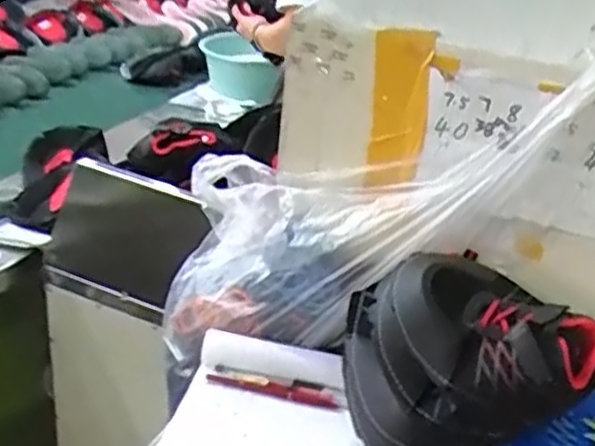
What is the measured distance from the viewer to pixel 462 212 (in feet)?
2.422

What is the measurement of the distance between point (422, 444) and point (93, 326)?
2.147 feet

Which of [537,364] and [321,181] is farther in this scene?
[321,181]

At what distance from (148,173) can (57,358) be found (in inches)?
13.28

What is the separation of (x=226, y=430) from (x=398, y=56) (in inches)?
15.95

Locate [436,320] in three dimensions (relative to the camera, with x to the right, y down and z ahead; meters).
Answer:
(0.129, 0.090, 0.699)

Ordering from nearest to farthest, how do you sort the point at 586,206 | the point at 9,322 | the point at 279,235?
the point at 586,206, the point at 279,235, the point at 9,322

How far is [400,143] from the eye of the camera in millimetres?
778

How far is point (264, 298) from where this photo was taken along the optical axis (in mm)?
808

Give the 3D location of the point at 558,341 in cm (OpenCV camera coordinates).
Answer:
(22.7, 10.3, 65.8)

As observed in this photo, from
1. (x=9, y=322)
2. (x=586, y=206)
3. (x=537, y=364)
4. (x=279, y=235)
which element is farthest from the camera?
(x=9, y=322)

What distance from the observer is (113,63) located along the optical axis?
1.964m

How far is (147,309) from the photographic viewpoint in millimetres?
1184

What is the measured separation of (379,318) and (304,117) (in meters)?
0.234

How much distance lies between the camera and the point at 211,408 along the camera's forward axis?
2.510 feet

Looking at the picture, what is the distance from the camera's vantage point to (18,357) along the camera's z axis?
4.317 ft

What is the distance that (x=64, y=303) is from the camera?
1.148 m

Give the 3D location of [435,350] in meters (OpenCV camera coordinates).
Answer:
(0.128, 0.118, 0.702)

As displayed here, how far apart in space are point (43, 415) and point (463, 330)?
0.983 m

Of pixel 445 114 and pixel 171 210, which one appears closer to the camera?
pixel 445 114

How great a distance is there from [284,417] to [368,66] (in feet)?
1.193

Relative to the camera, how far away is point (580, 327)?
0.698 metres
